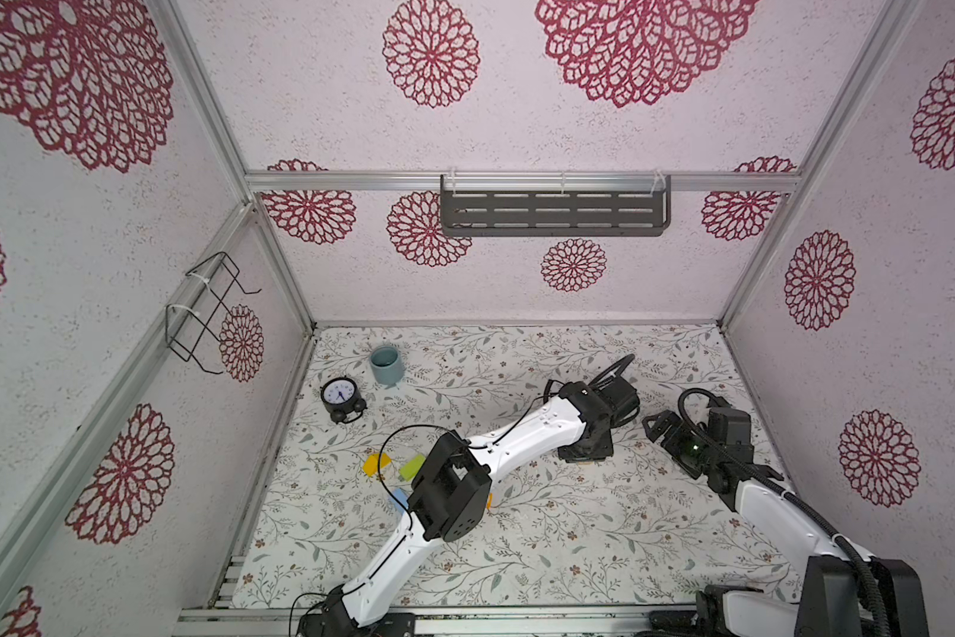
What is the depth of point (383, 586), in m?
0.618
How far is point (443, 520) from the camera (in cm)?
56.8
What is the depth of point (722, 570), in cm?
83.1
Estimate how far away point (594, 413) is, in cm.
65.5
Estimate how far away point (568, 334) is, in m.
1.221
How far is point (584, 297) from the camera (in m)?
1.234
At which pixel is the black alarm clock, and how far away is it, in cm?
(340, 396), 105.0 cm
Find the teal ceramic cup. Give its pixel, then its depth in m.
(387, 367), 1.064 m
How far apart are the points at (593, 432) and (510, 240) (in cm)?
60.5
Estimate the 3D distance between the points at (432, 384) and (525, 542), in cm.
44.5
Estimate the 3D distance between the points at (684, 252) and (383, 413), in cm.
85.1
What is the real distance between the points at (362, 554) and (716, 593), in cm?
62.0
